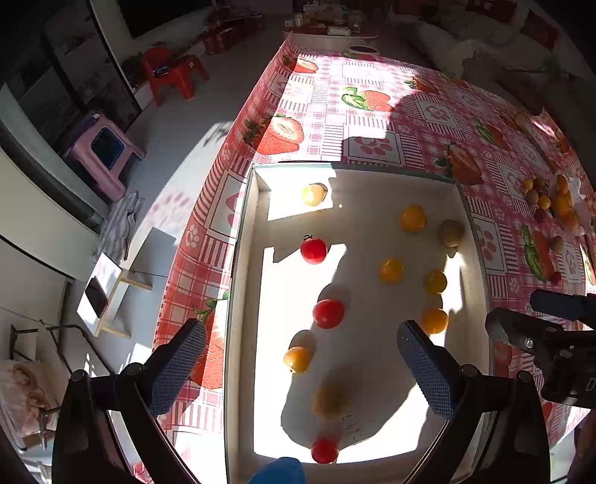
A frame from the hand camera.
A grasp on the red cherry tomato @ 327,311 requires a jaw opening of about 24 mm.
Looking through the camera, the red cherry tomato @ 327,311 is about 162 mm away.
